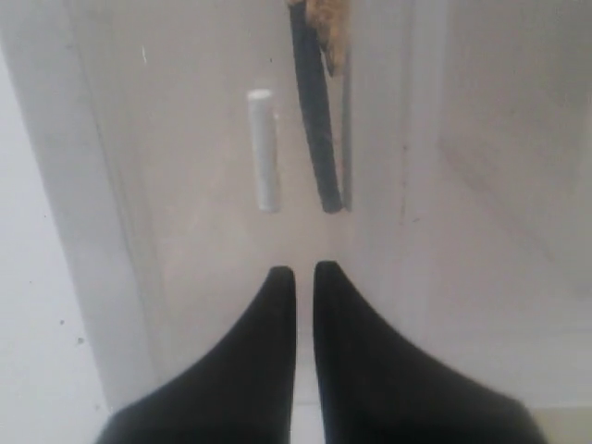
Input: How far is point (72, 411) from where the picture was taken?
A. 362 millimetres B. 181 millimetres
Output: A
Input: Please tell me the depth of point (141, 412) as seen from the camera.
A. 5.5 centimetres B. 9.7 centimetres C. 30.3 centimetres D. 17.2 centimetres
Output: A
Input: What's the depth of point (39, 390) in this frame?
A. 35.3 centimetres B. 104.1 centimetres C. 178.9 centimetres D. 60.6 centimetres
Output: A
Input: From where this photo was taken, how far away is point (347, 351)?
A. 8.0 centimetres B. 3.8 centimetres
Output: A
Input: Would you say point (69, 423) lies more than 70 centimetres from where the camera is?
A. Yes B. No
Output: B
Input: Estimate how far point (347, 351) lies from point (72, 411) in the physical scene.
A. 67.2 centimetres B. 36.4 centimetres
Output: B
